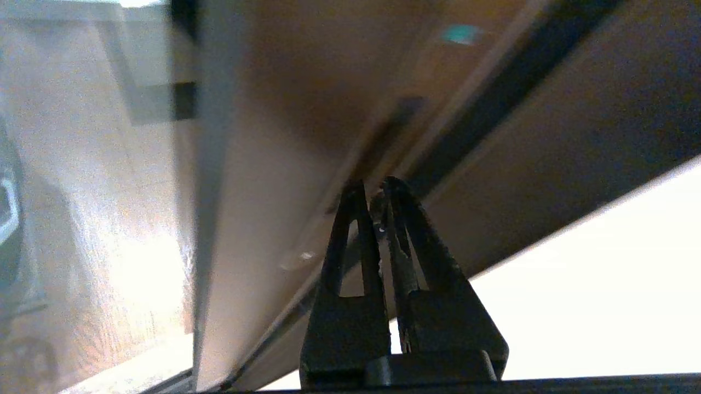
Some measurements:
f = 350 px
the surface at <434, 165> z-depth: 14.1 cm
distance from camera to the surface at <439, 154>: 13.6 cm
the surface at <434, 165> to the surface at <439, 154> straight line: 0.6 cm
